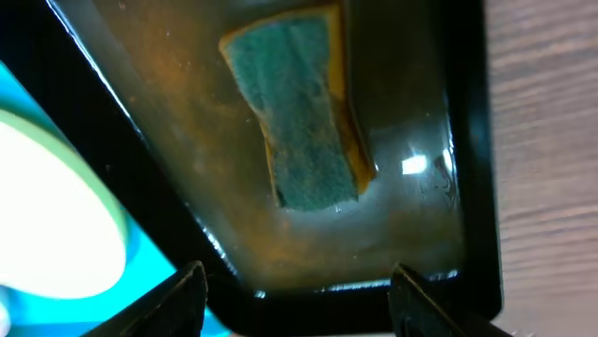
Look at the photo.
Are the gripper fingertips closer than 7 in to the sponge near 300,122? Yes.
